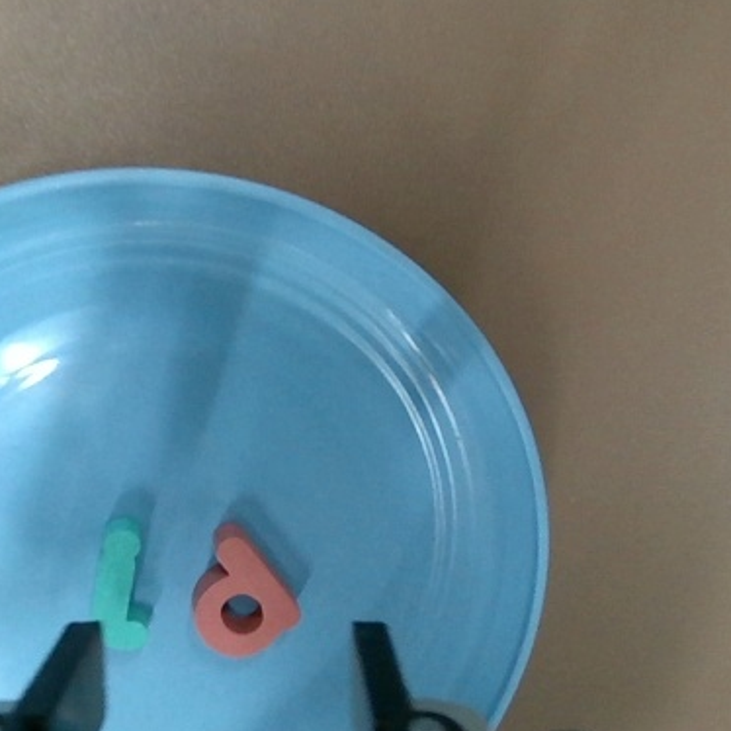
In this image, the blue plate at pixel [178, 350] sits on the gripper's left.
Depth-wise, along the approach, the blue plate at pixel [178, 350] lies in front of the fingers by 1.1 in.
